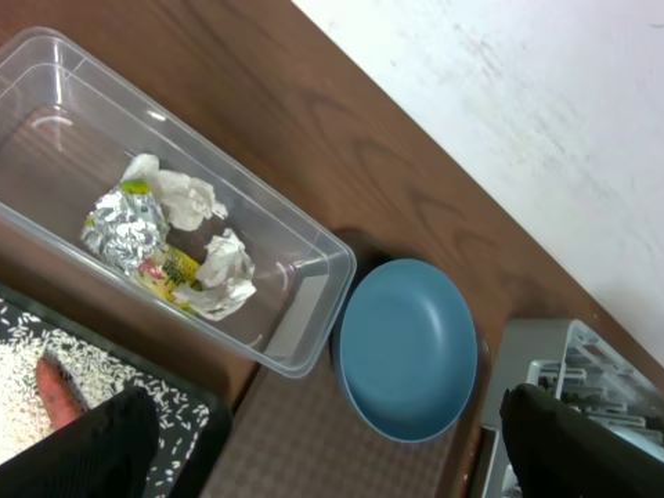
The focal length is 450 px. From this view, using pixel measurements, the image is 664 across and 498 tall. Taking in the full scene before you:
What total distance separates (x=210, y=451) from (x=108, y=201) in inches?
9.61

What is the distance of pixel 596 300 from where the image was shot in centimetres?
81.6

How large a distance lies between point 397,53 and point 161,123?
0.33 m

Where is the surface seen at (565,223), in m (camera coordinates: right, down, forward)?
(0.358, -0.039, 0.692)

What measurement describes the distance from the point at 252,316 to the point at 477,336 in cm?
34.1

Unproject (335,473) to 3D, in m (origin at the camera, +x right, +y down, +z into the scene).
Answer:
(0.004, 0.243, 0.482)

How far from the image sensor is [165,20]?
1.560 ft

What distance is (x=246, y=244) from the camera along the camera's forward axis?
0.47m

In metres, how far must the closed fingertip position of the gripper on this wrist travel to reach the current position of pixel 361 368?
0.44

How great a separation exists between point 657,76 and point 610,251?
0.31m

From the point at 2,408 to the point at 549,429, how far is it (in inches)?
15.96

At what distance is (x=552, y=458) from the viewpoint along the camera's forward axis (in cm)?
7.2

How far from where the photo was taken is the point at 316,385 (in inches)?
19.27

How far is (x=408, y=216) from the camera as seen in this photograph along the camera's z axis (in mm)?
609

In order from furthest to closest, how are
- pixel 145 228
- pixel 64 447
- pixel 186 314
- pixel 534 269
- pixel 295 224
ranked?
pixel 534 269
pixel 295 224
pixel 145 228
pixel 186 314
pixel 64 447

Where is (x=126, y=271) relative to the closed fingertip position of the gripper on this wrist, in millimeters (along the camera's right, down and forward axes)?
(-177, -14, 293)

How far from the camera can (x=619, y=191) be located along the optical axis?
1.974 feet

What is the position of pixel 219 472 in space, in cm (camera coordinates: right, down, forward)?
(-10.6, 21.0, 41.9)

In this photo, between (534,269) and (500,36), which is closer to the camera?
(500,36)

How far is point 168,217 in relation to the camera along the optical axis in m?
0.41

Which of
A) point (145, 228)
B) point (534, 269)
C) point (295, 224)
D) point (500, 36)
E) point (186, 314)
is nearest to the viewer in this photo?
point (186, 314)

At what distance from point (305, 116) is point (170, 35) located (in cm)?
17.1

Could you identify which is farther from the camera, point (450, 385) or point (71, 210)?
point (450, 385)

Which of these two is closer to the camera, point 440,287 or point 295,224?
point 295,224

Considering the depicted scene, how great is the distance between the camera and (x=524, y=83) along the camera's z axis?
53.1 centimetres

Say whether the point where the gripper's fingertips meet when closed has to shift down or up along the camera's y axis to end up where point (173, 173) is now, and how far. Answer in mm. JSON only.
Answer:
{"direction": "up", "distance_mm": 104}

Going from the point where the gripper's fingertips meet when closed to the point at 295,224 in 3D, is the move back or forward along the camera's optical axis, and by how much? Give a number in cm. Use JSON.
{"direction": "forward", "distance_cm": 32.7}
